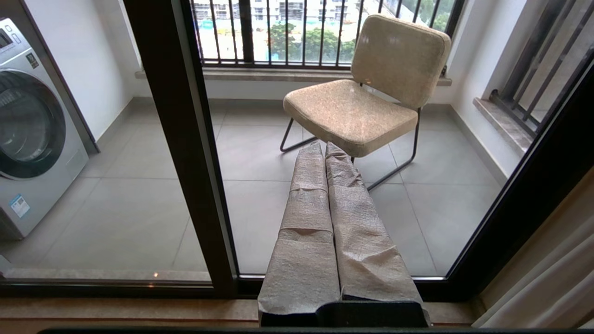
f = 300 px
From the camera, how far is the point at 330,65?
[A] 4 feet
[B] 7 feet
[B]
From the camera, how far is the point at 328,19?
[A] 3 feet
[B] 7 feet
[B]
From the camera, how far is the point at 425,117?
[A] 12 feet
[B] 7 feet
[B]
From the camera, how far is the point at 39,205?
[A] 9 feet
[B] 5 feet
[B]
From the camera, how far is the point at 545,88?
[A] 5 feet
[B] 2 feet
[A]
